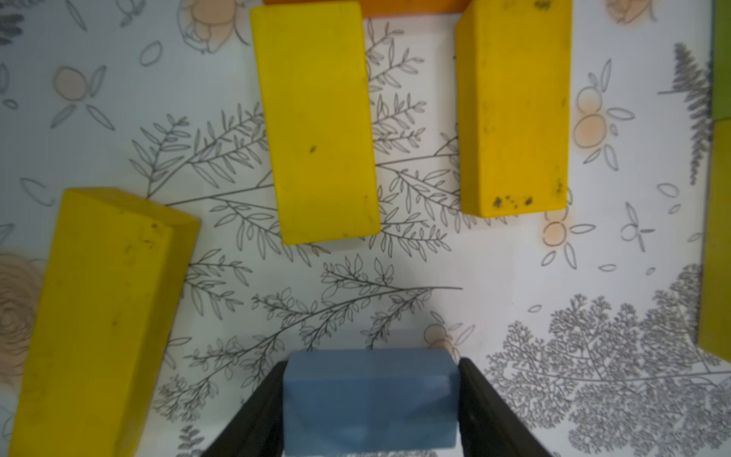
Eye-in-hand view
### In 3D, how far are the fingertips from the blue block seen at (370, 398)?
Around 12mm.

